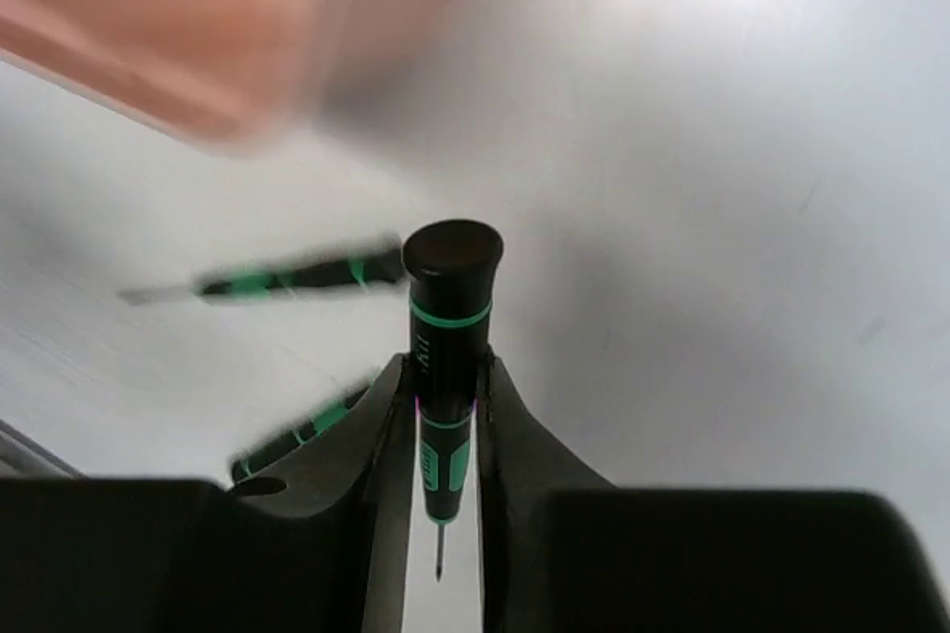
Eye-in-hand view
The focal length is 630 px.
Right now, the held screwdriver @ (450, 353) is 22 millimetres from the gripper tips.
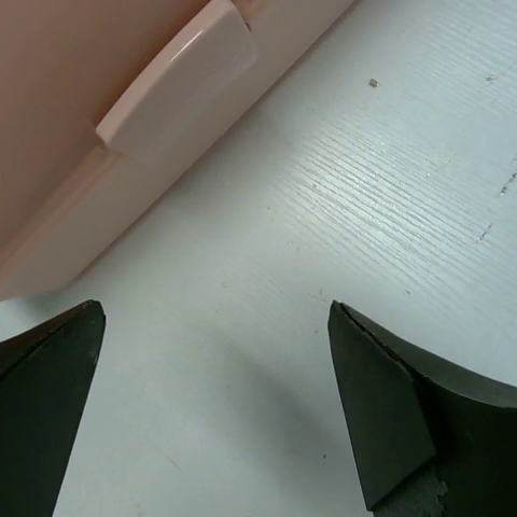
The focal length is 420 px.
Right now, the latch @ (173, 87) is 117 millimetres from the gripper tips.
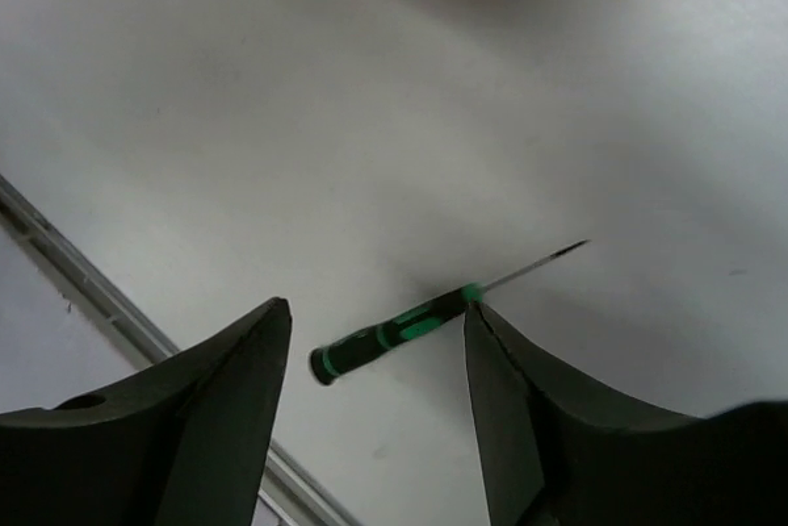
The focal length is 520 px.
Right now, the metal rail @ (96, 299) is 296 millimetres from the gripper tips.
